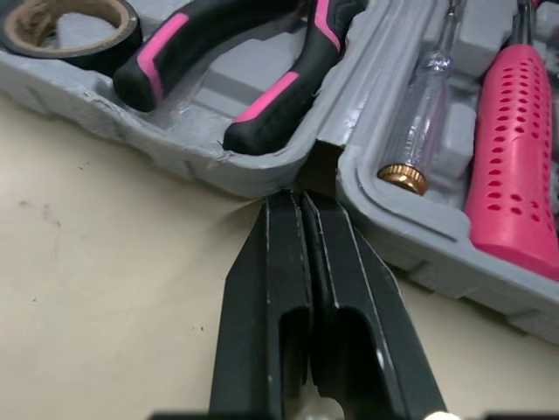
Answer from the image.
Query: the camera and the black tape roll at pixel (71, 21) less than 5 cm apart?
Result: no
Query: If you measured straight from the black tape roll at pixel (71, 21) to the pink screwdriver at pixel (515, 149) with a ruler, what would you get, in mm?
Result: That's roughly 142 mm.
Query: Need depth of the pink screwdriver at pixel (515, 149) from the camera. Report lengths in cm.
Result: Roughly 9.8 cm from the viewpoint.
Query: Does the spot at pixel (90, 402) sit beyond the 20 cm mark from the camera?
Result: no
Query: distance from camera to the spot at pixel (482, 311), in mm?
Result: Depth: 95 mm.
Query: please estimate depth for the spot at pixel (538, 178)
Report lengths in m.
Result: It's 0.092 m away.
